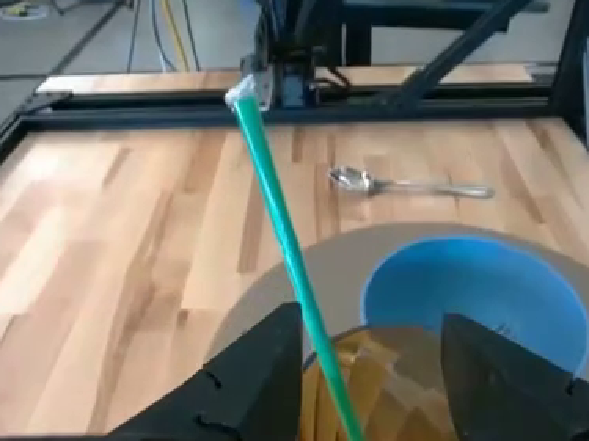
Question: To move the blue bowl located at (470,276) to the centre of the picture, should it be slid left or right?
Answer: left

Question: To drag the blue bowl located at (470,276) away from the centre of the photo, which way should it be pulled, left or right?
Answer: right

